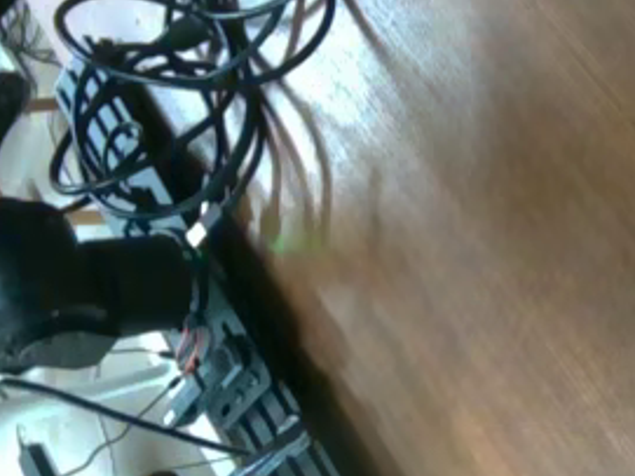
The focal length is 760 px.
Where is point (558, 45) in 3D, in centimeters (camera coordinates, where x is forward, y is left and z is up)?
(35.4, -11.6, 9.3)

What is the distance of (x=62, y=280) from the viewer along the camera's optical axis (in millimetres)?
417

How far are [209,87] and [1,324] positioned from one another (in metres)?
0.19

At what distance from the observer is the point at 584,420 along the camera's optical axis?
358 mm

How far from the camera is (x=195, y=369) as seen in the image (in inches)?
20.49

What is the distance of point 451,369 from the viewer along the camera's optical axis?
413mm

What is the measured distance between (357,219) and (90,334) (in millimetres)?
159

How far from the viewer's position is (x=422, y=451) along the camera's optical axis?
17.03 inches

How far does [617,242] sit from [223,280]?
26.0cm

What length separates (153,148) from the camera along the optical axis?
0.55 meters

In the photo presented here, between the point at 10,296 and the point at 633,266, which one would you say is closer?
the point at 633,266

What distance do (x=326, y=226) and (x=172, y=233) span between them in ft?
0.36

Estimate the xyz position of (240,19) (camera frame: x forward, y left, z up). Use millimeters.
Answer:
(493, 46, 136)

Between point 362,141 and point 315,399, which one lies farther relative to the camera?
point 315,399

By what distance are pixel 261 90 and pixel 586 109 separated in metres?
0.23

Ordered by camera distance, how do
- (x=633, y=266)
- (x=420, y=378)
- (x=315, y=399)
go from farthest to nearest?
(x=315, y=399) > (x=420, y=378) > (x=633, y=266)

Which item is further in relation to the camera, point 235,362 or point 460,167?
point 235,362

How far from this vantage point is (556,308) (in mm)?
365

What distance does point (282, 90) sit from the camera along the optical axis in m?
0.49

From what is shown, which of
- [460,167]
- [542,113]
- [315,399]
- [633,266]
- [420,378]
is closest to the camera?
[633,266]

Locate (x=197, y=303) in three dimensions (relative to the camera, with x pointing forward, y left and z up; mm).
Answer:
(505, 72, -42)

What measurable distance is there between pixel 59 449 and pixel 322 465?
2112mm

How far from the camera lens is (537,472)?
0.38m
